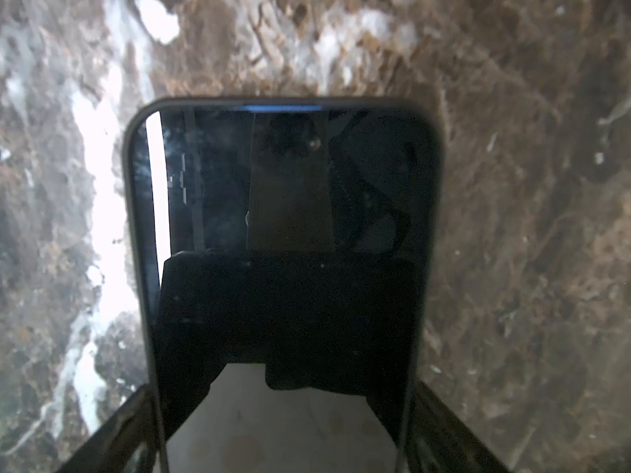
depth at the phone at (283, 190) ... 81 mm
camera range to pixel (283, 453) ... 103 mm
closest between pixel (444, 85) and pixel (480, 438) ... Pixel (444, 85)
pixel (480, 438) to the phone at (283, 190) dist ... 109 mm
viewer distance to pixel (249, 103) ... 74 mm
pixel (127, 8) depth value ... 64 mm
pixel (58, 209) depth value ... 73 mm
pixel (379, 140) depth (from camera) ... 82 mm
